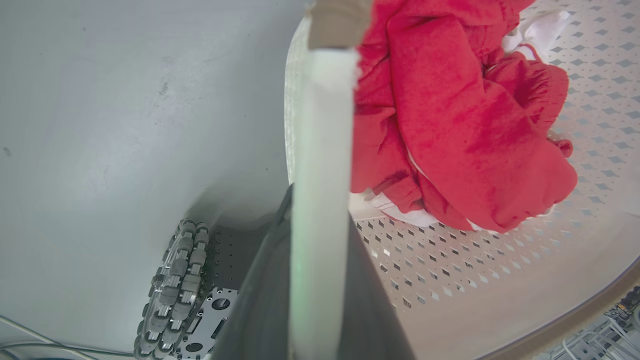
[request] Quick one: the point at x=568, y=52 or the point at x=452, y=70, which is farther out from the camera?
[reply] The point at x=568, y=52.
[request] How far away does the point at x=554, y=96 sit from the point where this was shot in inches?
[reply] About 7.7 inches.
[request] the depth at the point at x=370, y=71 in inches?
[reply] About 7.3 inches.
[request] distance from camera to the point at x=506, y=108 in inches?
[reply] About 7.8 inches.
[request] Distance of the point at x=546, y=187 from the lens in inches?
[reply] About 7.9 inches.
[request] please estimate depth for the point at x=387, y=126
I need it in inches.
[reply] About 8.1 inches.
